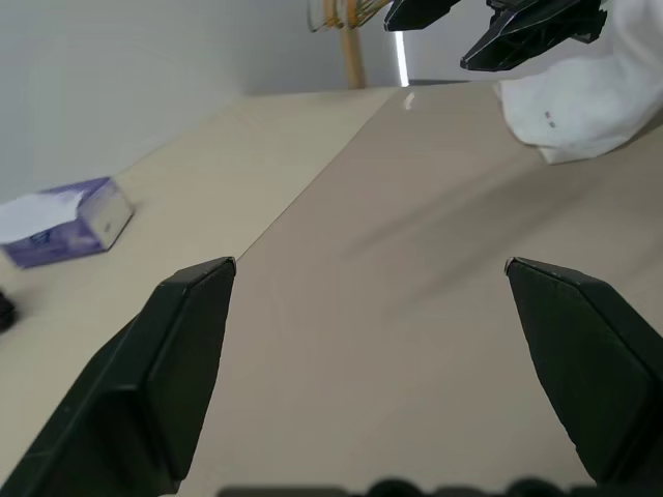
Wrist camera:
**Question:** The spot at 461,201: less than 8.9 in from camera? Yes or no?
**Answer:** no

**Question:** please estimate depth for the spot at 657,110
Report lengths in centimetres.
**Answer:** Looks like 45.1 cm.

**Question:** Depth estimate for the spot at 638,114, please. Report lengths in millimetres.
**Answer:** Close to 449 mm.

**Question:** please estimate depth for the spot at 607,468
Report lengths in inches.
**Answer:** Maybe 2.6 in.

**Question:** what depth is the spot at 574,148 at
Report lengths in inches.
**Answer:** 17.1 in or so.

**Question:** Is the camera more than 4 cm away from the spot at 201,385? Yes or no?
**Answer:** yes

